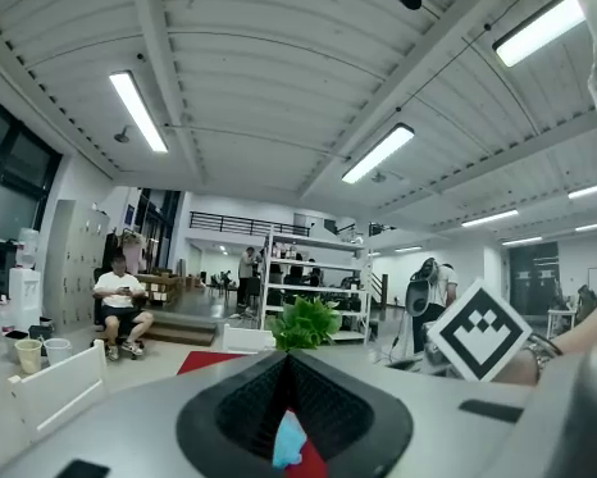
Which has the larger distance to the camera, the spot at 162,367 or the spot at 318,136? the spot at 318,136
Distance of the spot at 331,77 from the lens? around 1.47 m
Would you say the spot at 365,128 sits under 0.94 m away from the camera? no
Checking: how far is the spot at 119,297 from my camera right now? around 1.64 m
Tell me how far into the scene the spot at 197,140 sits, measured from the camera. around 2.35 m
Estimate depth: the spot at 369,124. around 1.78 m
